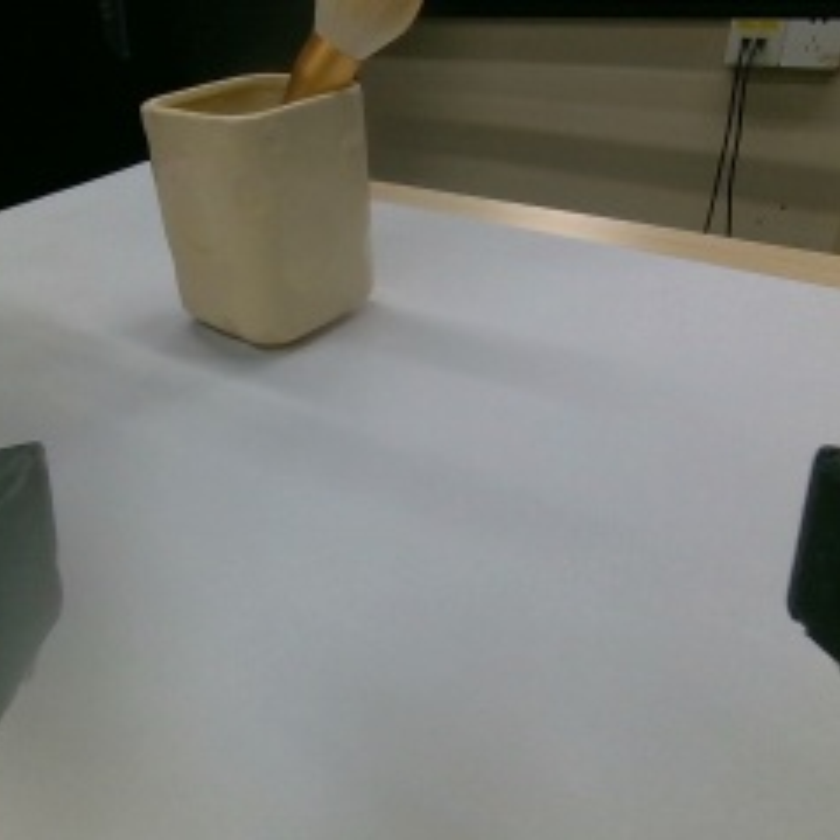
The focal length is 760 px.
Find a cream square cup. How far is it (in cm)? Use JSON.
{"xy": [257, 159], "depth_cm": 31.1}
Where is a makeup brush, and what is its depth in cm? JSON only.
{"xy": [323, 68], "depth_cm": 32.8}
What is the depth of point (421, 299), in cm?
40.0
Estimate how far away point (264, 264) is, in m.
0.335
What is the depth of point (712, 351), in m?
0.334
